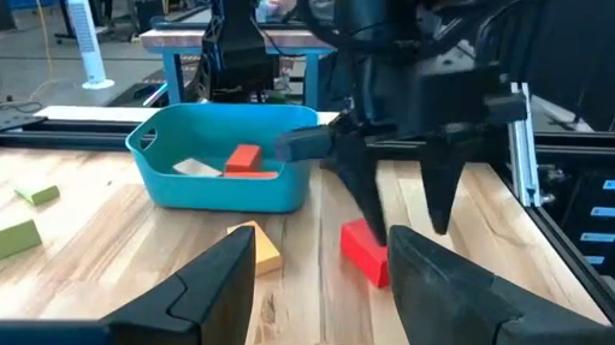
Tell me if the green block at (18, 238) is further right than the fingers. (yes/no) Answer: no
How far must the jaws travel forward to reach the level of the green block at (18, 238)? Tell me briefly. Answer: The green block at (18, 238) is 23.3 cm ahead.
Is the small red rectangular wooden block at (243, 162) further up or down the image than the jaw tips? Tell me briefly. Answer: The small red rectangular wooden block at (243, 162) is further up in the image.
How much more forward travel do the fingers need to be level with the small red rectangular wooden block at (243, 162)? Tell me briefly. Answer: Roughly 35.4 cm.
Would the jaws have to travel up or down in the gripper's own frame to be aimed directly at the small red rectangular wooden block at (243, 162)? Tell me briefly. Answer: It's down in the gripper's frame.
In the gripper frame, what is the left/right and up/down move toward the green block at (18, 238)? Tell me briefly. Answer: It's 27.3 cm to the left and 12.7 cm down.
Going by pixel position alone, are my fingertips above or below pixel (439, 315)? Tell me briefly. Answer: In the image, the fingertips are above pixel (439, 315).
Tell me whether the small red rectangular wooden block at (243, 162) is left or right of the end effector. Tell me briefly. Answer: Left, judging by the image.
